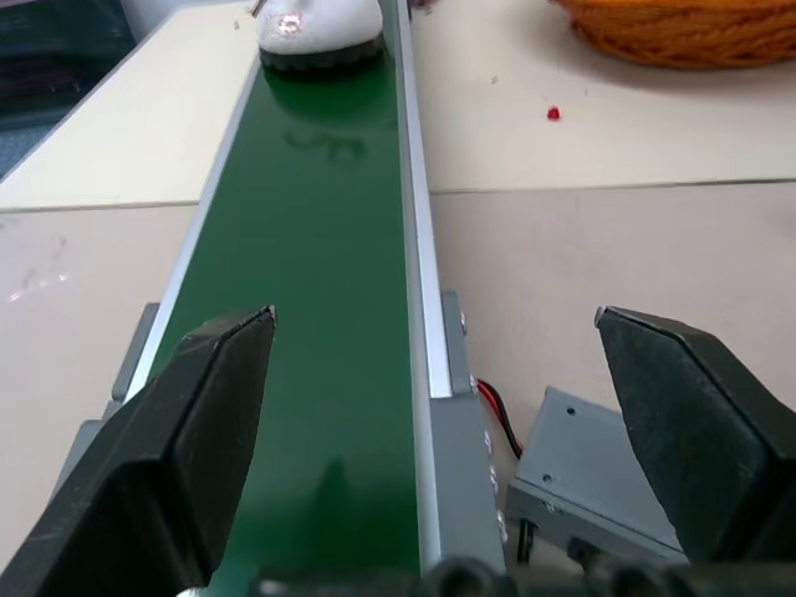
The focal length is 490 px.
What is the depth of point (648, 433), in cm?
8.3
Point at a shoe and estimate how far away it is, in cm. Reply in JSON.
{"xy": [302, 34], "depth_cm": 26.5}
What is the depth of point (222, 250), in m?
0.180
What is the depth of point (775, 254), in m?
0.230
